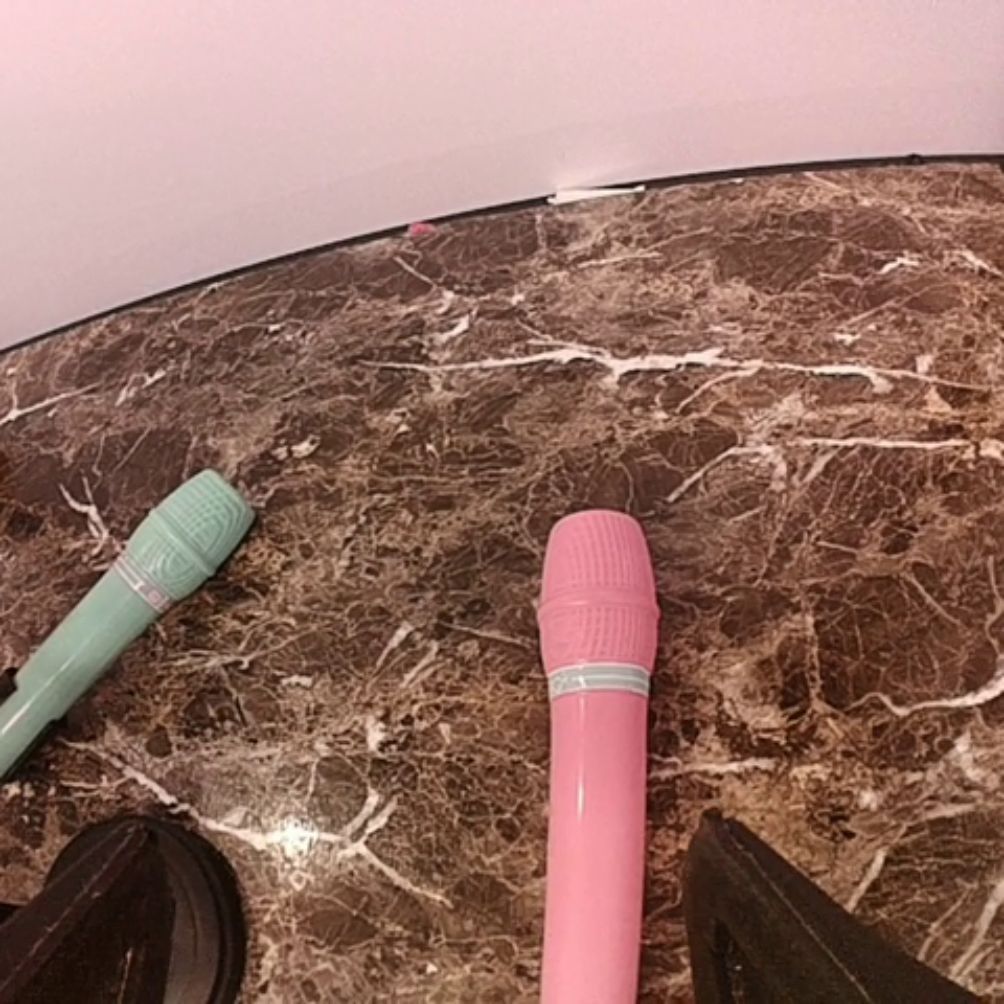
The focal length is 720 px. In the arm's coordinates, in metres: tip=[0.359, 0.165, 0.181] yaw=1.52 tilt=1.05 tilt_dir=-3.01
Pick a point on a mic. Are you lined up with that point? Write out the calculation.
Mic: at (597, 607)
Spot straight below the gripper: (564, 891)
Error right in the picture: about 0.020 m
Error up in the picture: about 0.094 m
Picture right, in the arm's axes = (cos(yaw), sin(yaw)) = (cos(1.52), sin(1.52)) = (0.051, 0.999)
Picture up, in the arm's axes = (-sin(yaw), cos(yaw)) = (-0.999, 0.051)
Move = error right * picture right + error up * picture up = 0.020 * (0.051, 0.999) + 0.094 * (-0.999, 0.051) = (-0.093, 0.025) m
New position = tip + move = (0.359, 0.165) + (-0.093, 0.025) = (0.266, 0.190) m
Distance to move = sqrt((-0.093)^2 + 0.025^2) = 0.096 m
Lined up (within 0.02 m)? 0.096 >= 0.02, so no
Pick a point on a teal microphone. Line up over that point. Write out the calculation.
Teal microphone: at (183, 542)
Spot straight below the gripper: (564, 891)
Error right in the picture: about -0.165 m
Error up in the picture: about 0.156 m
Picture right, in the arm's axes = (cos(yaw), sin(yaw)) = (cos(1.52), sin(1.52)) = (0.051, 0.999)
Picture up, in the arm's axes = (-sin(yaw), cos(yaw)) = (-0.999, 0.051)
Move = error right * picture right + error up * picture up = -0.165 * (0.051, 0.999) + 0.156 * (-0.999, 0.051) = (-0.164, -0.157) m
New position = tip + move = (0.359, 0.165) + (-0.164, -0.157) = (0.195, 0.008) m
Distance to move = sqrt((-0.164)^2 + (-0.157)^2) = 0.227 m
Lined up before moving (within 0.02 m)? 0.227 >= 0.02, so no
